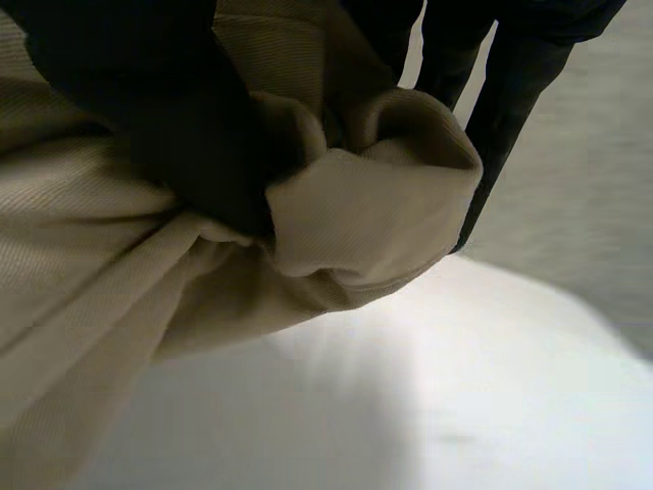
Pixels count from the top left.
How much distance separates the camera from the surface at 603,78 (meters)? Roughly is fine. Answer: 0.49 m
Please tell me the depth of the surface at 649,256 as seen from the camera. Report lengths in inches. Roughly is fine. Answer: 21 in
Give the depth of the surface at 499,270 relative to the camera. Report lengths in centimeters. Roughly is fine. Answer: 54 cm
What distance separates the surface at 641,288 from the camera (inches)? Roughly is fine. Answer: 22 in
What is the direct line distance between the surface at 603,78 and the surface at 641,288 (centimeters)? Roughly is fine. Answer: 29 cm
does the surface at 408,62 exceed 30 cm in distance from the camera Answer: Yes
